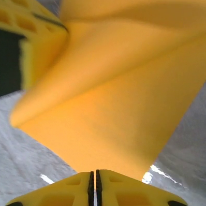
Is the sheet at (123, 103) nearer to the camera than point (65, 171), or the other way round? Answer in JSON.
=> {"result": "sheet at (123, 103)"}
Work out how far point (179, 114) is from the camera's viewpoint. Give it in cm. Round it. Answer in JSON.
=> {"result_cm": 10}
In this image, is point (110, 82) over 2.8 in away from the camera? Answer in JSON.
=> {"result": true}
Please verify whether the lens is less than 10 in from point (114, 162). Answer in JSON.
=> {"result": true}
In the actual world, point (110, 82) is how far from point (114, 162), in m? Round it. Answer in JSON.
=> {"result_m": 0.05}
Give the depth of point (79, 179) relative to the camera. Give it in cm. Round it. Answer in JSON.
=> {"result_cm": 8}
